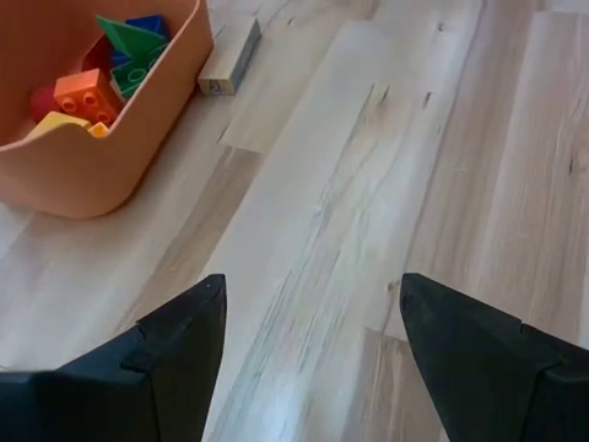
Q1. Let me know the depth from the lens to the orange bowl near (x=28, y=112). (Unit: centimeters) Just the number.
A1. 29.0

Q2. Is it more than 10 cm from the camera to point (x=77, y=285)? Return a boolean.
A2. True

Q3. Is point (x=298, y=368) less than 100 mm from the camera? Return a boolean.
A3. False

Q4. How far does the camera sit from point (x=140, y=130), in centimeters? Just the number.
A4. 23.2

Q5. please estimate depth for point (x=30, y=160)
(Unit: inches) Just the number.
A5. 7.0

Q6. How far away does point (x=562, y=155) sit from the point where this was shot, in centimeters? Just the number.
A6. 22.2

